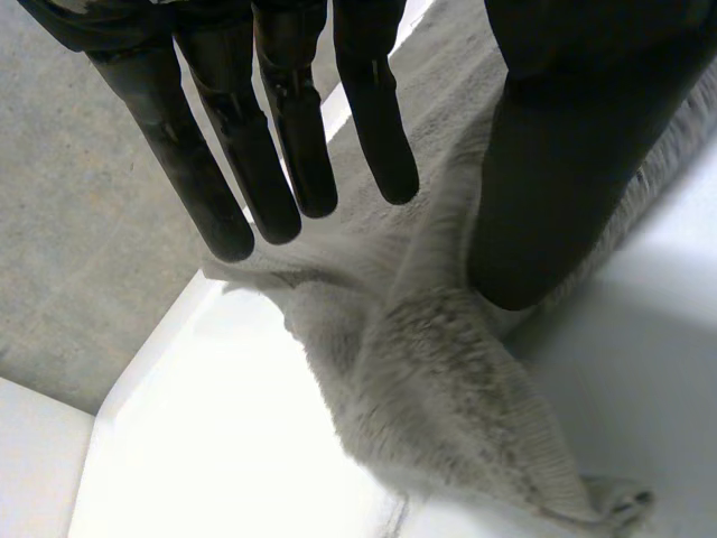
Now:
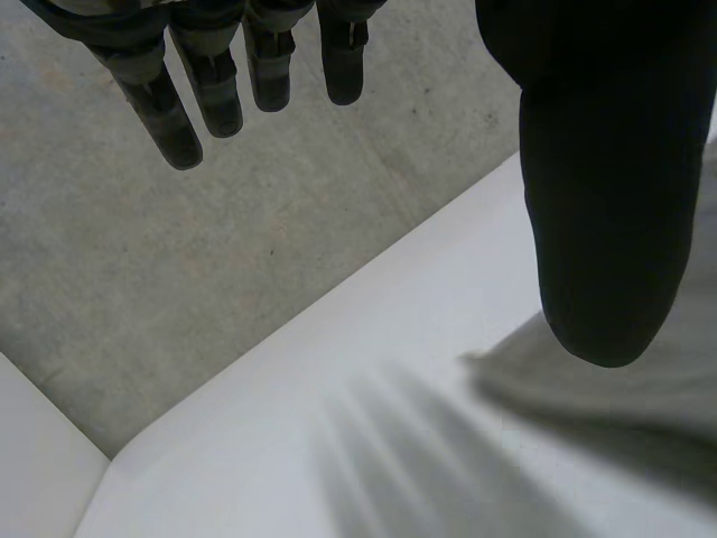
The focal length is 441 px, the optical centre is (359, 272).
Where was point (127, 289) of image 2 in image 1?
[43, 247]
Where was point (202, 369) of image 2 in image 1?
[155, 304]
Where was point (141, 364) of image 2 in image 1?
[90, 318]
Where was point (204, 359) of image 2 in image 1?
[153, 294]
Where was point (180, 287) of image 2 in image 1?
[100, 229]
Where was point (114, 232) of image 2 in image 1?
[1, 190]
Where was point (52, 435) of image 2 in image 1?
[23, 408]
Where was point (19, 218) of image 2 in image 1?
out of view
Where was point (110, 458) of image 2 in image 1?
[94, 414]
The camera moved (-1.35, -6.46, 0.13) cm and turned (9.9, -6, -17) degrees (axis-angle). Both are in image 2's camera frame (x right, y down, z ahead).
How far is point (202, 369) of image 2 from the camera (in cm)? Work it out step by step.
Match in image 1: (155, 304)
Lens distortion: small
Without the rotation = (155, 304) rotated by (-9.9, 6, 17) degrees = (194, 325)
Shift in y = 325 - 369 = -44 px
Pixels from centre = 325 - 272 = 53 px
Depth = (focal length × move down - pixels from centre × move ahead) / shift = (441 × (-6.46) - 53 × 0.13) / (-44) = (-2848.86 - 6.89) / (-44) = -2855.75 / (-44) = 64.9 cm
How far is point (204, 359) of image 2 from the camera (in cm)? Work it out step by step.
Match in image 1: (153, 294)
Lens distortion: small
Without the rotation = (153, 294) rotated by (-9.9, 6, 17) degrees = (196, 315)
Shift in y = 315 - 359 = -44 px
Pixels from centre = 315 - 272 = 43 px
Depth = (focal length × move down - pixels from centre × move ahead) / shift = (441 × (-6.46) - 43 × 0.13) / (-44) = (-2848.86 - 5.59) / (-44) = -2854.45 / (-44) = 64.9 cm
